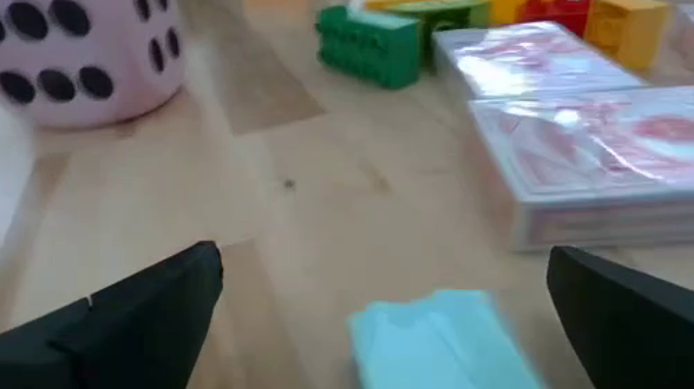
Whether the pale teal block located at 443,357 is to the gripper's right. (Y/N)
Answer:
Y
